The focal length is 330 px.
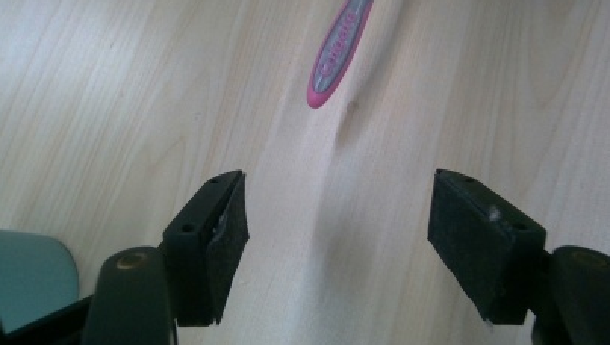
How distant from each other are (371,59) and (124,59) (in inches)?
5.91

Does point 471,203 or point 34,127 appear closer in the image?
point 471,203

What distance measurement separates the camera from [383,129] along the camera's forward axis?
157 mm

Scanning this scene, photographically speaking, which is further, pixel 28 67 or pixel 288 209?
pixel 28 67

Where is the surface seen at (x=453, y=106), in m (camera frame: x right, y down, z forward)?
(0.069, -0.031, 0.152)

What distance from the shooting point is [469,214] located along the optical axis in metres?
0.081

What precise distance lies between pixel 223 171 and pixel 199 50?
76mm

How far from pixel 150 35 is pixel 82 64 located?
5.0 centimetres

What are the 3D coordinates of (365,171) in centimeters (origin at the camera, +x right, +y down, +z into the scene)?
(2.9, 0.0, 15.6)

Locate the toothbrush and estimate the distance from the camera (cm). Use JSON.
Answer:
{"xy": [338, 47], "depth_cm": 12.3}

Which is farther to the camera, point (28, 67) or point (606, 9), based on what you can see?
point (28, 67)

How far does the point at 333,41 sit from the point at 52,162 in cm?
18.6

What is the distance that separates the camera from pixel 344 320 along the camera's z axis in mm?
146

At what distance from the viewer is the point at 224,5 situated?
19.3cm

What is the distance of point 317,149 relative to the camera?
163 millimetres

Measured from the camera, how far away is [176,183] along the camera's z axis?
0.579 ft

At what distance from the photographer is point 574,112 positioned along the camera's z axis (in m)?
0.140

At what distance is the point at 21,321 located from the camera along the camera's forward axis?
145mm
